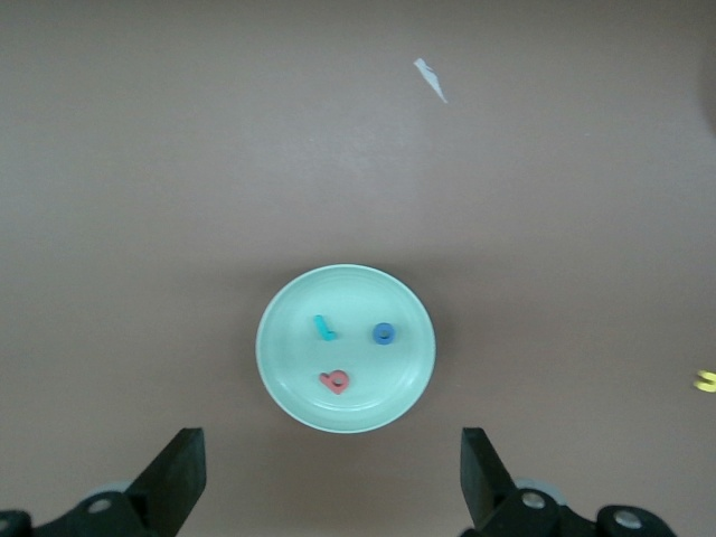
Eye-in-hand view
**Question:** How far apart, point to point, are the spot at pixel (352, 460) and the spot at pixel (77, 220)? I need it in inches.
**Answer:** 16.6

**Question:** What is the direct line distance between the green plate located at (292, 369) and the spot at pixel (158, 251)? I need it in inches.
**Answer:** 8.0

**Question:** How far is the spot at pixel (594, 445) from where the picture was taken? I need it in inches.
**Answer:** 21.1

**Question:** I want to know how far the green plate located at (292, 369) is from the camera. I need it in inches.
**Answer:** 19.8

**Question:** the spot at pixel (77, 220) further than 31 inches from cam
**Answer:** No

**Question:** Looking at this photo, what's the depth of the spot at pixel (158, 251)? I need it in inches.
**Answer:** 19.1

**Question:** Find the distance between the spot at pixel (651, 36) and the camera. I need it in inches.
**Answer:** 18.0

